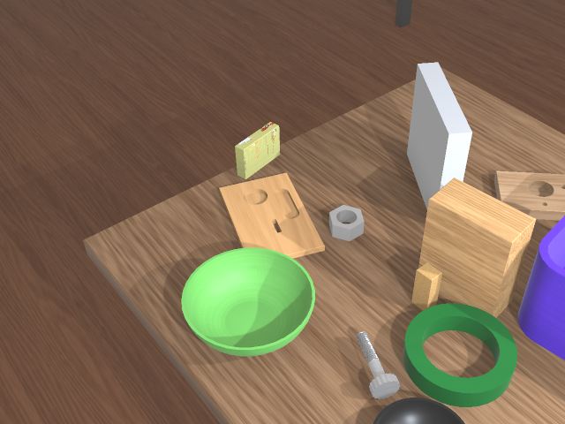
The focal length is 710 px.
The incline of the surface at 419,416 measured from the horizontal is 42 deg.
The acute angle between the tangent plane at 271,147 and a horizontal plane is 90 deg.
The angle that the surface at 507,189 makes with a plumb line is 90 deg.
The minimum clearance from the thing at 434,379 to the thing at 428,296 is 1.0 centimeters.
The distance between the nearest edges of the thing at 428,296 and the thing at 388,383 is 7.6 centimeters.
